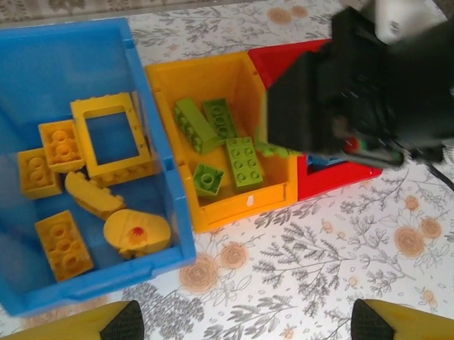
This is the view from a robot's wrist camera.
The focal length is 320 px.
If the camera photo were rotated 360 degrees, which side of the orange lego at pixel (59, 235) would the green lego at pixel (193, 123) appear on: right or left? Right.
If someone viewed this photo upside down, would the orange lego at pixel (59, 235) look higher than the green lego at pixel (193, 123) to them? Yes.
To bring the green lego at pixel (193, 123) toward the orange lego at pixel (59, 235), should the gripper drag it rightward in the image? No.
